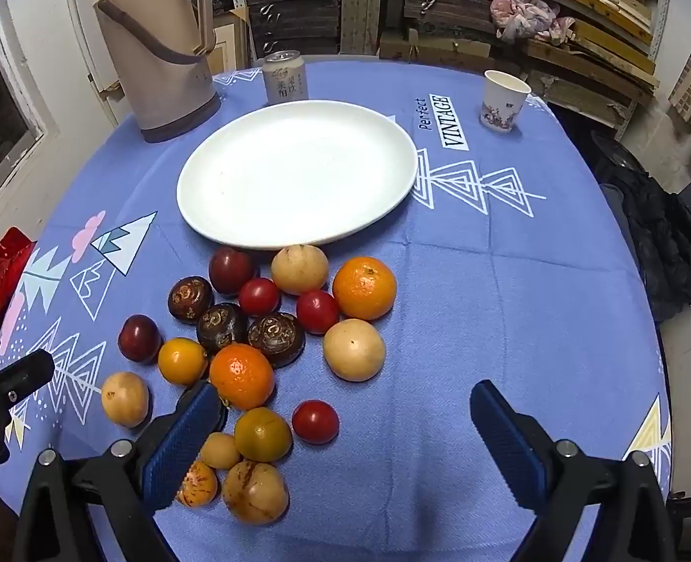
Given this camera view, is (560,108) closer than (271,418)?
No

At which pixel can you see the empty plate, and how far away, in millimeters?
(299, 170), 325 millimeters

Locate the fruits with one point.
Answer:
(269,349)

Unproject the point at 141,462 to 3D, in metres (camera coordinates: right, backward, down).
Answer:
(-0.051, -0.054, 0.044)

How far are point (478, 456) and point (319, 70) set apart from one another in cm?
64.3

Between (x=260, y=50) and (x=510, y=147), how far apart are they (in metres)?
1.288

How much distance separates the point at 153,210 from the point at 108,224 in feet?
0.259

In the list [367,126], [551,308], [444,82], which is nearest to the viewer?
[551,308]

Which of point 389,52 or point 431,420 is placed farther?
point 389,52

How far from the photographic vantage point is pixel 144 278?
26.7cm

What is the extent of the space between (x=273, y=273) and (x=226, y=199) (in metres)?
0.134

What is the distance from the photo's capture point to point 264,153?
34.6 centimetres

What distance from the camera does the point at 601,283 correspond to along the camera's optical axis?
24.6 cm

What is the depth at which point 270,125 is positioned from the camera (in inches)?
14.27

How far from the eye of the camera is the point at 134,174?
1.205 feet

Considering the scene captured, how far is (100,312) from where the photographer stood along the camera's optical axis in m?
0.247

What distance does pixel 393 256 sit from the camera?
0.878 ft

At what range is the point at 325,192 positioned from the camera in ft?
0.997

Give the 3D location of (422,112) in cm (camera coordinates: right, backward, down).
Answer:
(11.6, -40.5, -25.7)
